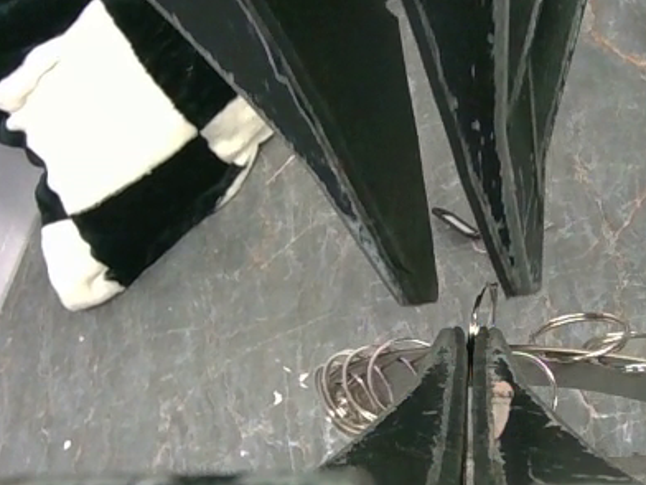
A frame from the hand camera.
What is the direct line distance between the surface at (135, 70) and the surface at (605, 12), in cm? 38.8 centimeters
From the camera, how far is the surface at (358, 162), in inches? 5.1 inches
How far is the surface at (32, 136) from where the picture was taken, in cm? 66.9 centimeters
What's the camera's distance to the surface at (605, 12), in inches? 22.3 inches
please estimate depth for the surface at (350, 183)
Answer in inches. 5.1 inches
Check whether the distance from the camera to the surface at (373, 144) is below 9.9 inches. yes
